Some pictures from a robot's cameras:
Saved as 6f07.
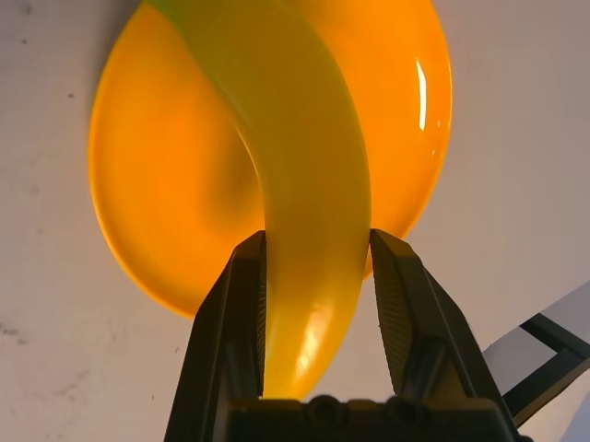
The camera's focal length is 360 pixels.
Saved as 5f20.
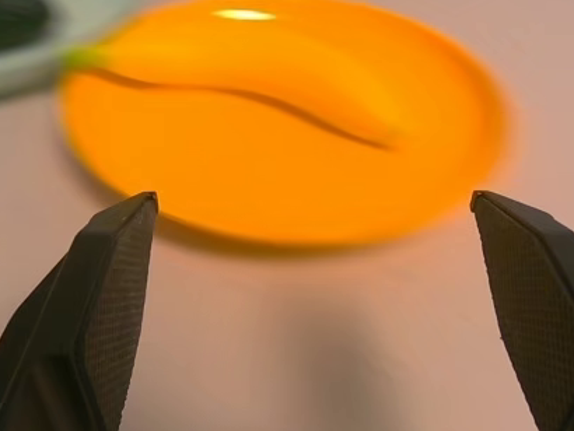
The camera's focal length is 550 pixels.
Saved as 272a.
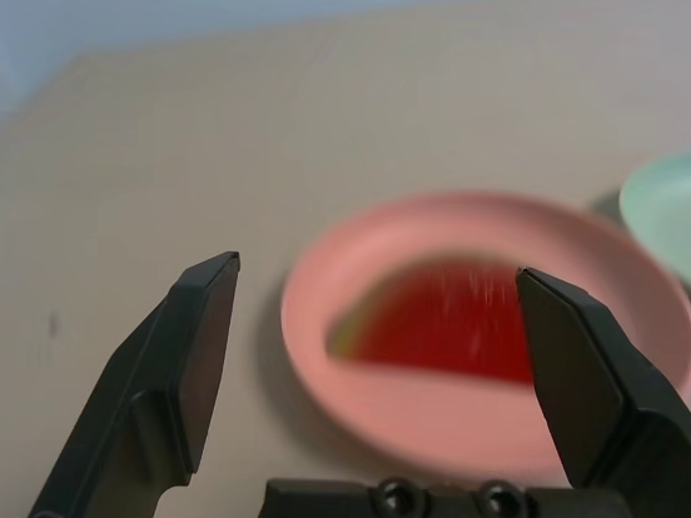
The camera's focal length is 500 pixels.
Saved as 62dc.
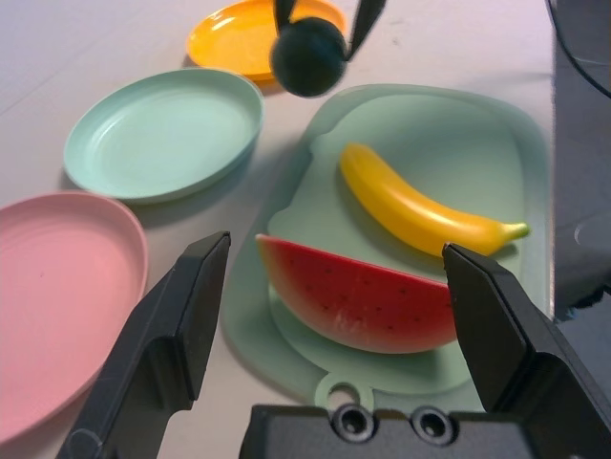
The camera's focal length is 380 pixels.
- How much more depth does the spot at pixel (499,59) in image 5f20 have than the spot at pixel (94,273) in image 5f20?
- 20.5 cm
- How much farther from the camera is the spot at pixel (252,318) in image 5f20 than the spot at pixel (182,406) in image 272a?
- 9.3 cm
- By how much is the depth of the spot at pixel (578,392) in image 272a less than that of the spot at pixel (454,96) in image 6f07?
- 12.9 cm
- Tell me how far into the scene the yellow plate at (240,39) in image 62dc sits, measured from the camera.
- 48.5 cm
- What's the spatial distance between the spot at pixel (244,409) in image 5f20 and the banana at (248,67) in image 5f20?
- 17.2 cm
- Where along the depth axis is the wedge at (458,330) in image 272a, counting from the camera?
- 24.1 cm
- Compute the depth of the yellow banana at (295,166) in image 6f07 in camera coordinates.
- 11.3 cm
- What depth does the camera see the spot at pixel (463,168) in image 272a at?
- 34.8 cm
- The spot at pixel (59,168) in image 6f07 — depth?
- 14.5 cm
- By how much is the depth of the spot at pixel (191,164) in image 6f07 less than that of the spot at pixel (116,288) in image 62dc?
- 9.5 cm
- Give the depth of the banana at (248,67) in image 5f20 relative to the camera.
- 27.1 cm
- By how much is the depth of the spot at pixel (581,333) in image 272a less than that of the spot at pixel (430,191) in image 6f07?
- 14.4 cm
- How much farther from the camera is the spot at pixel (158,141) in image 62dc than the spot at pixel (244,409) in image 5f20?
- 21.3 cm
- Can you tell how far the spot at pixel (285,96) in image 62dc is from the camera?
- 39.8 cm
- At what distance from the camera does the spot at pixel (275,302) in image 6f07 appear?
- 12.4 cm
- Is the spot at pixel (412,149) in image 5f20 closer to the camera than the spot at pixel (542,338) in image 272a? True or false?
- false
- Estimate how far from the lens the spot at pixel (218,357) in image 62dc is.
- 23.0 cm
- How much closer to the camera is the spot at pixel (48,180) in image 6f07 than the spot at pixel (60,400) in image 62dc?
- 7.2 cm
